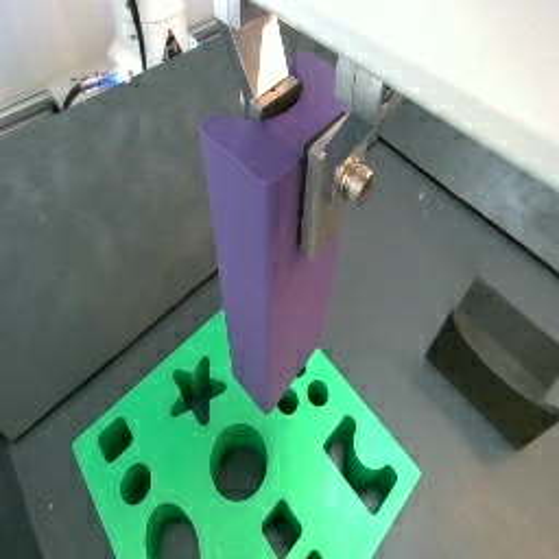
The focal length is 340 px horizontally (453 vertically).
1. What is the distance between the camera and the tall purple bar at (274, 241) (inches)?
5.1 inches
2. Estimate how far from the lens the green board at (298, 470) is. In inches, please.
12.1 inches
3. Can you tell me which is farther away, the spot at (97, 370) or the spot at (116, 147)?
the spot at (116, 147)
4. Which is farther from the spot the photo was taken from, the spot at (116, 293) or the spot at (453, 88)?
the spot at (116, 293)
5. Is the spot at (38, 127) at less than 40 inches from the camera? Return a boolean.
true
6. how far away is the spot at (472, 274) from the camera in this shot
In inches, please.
19.1 inches
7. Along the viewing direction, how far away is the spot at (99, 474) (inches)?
11.8 inches
